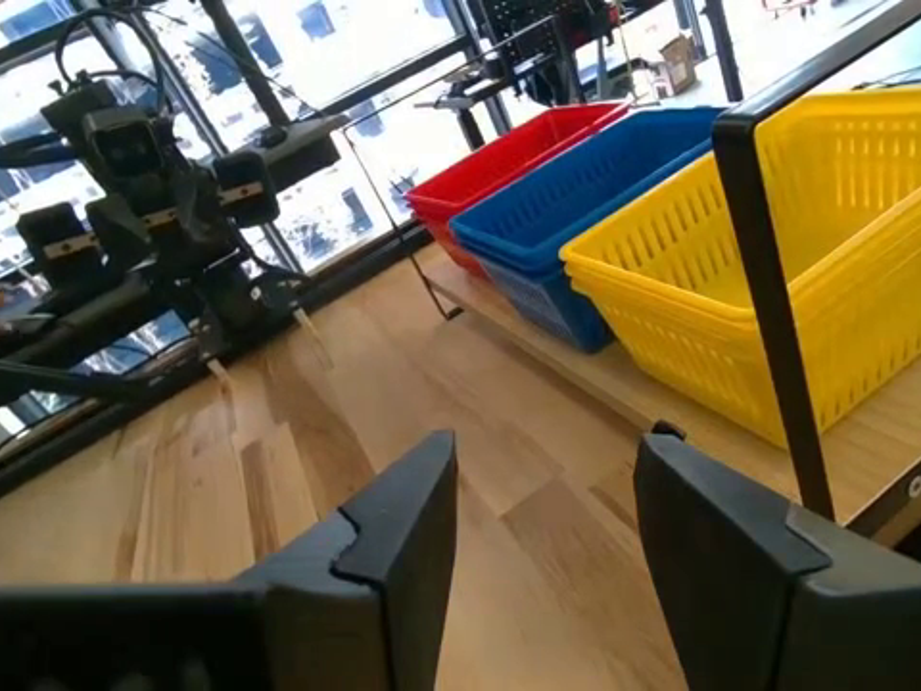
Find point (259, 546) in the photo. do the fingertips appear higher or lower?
higher
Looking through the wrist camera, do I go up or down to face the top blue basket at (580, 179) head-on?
up
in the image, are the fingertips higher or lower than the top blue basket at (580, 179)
lower
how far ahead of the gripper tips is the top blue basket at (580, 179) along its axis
318 millimetres
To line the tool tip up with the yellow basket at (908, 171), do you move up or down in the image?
up
